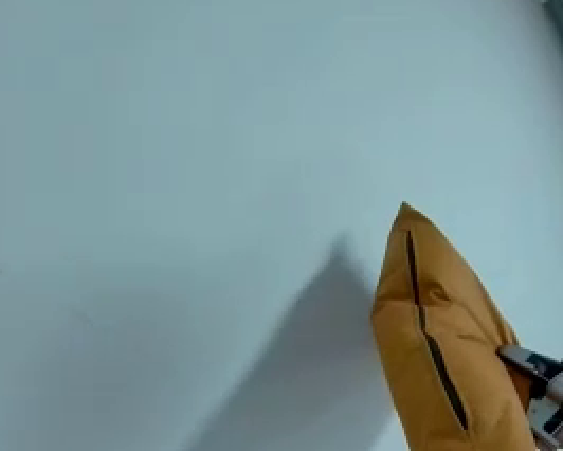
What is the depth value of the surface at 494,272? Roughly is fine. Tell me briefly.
It's 0.70 metres away.

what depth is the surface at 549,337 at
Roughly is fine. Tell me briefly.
0.79 metres, roughly.

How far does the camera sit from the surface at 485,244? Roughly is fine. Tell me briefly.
It's roughly 0.70 metres from the lens.

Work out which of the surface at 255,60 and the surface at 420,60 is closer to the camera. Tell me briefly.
The surface at 255,60, I think.

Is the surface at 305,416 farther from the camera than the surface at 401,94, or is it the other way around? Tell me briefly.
The surface at 401,94 is further.

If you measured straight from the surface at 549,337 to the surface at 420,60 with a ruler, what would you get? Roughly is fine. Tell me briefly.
Best guess: 0.97 metres.

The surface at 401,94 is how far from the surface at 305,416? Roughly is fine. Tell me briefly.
Around 0.65 metres.

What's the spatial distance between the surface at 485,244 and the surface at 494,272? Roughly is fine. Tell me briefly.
0.08 metres or so.

